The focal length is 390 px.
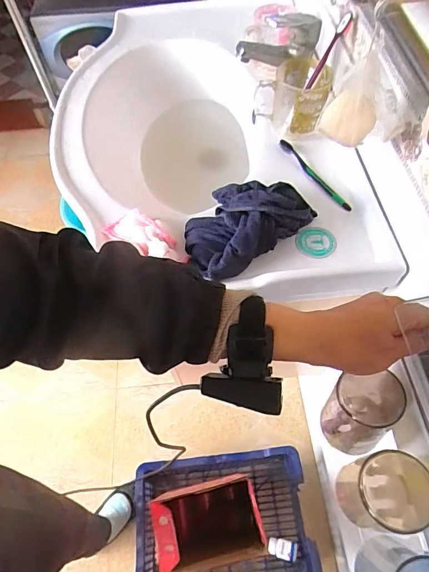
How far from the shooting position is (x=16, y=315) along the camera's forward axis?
0.869 ft

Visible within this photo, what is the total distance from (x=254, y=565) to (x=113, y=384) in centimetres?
65.1

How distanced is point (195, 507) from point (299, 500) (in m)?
0.294

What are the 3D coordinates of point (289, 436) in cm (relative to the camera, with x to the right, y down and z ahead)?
(22.7, 45.8, 117.4)

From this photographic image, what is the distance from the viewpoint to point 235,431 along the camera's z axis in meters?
1.194

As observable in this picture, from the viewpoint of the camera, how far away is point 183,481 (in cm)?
108.2

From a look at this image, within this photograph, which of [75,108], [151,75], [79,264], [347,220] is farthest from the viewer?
[151,75]

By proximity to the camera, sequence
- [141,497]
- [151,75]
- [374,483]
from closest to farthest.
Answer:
[374,483] → [151,75] → [141,497]

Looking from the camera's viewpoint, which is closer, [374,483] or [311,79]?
[374,483]

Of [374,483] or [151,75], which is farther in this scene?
[151,75]

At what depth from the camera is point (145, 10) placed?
2.945 ft

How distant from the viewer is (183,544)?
0.920m

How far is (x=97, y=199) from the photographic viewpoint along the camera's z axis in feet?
1.983

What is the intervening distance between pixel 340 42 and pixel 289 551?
111.0cm

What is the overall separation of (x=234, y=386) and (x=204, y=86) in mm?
763

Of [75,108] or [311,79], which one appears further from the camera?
[75,108]

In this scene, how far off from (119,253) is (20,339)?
9.4cm

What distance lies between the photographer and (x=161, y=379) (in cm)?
129.6

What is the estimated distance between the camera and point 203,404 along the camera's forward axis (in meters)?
1.233

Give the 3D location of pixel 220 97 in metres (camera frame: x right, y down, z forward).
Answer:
(0.013, -0.420, 0.861)

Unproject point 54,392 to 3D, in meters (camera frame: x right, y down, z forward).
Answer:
(-0.517, 0.345, 1.252)

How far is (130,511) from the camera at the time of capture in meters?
1.078

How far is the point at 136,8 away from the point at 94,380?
1.051 meters
